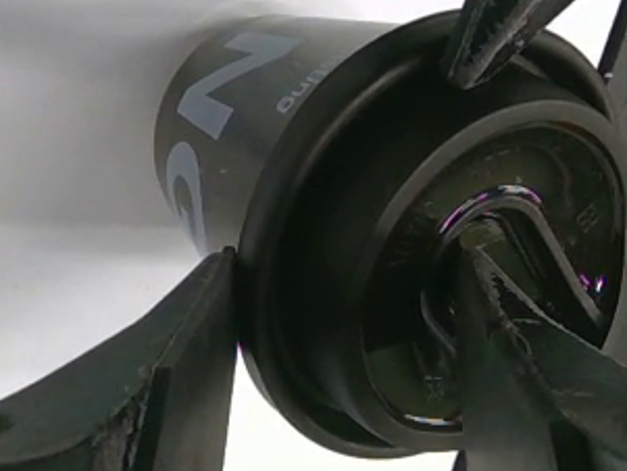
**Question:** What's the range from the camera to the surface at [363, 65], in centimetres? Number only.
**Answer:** 13.4

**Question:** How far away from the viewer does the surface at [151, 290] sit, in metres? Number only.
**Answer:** 0.236

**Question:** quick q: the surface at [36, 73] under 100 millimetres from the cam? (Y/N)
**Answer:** N

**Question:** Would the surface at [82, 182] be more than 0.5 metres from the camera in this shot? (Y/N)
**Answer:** N

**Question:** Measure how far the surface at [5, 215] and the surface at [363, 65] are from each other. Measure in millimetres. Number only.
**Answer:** 115

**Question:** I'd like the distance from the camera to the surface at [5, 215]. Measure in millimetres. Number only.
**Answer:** 207

